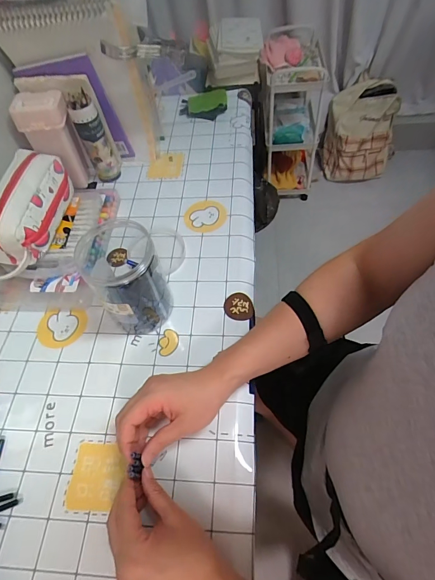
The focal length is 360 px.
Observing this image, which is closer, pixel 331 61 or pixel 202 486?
pixel 202 486

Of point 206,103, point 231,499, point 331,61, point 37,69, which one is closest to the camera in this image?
point 231,499

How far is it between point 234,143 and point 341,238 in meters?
1.21

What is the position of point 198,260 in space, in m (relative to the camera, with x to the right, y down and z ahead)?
(-0.033, -0.051, 0.623)

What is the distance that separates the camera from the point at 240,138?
812mm

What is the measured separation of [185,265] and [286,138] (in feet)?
3.76

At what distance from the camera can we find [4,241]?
1.705 feet

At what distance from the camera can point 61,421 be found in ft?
1.60

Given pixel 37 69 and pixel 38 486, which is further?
pixel 37 69

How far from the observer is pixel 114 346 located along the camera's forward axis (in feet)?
1.78

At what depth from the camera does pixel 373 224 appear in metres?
1.83

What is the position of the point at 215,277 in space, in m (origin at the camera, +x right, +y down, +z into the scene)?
(-0.003, -0.020, 0.599)

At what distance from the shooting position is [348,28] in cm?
176.9

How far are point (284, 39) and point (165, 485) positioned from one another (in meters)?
1.65

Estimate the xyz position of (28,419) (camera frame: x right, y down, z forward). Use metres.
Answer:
(-0.261, 0.180, 0.492)

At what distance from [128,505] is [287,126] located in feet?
5.06

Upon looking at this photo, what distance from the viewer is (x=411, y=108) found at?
1.80m

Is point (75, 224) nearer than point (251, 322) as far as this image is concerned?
No

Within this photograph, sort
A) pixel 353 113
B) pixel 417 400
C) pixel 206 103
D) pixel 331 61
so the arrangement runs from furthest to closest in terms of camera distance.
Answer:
pixel 331 61
pixel 353 113
pixel 206 103
pixel 417 400

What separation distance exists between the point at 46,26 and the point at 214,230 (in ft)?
1.35

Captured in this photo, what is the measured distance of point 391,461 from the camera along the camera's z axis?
1.047ft

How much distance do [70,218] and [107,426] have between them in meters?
0.36

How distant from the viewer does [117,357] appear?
20.96 inches
